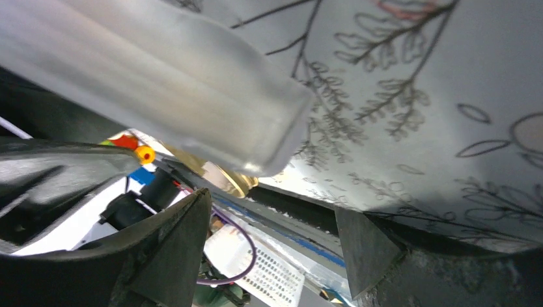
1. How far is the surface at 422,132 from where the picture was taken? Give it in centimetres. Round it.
Somewhere near 5 centimetres.
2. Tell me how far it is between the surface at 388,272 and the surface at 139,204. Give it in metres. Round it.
I'd say 0.53 metres.
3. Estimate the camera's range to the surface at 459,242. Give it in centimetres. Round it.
Approximately 7 centimetres.
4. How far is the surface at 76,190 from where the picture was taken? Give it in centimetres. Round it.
16 centimetres.
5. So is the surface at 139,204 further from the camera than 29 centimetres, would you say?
Yes.
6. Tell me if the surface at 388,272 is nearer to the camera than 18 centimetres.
Yes.
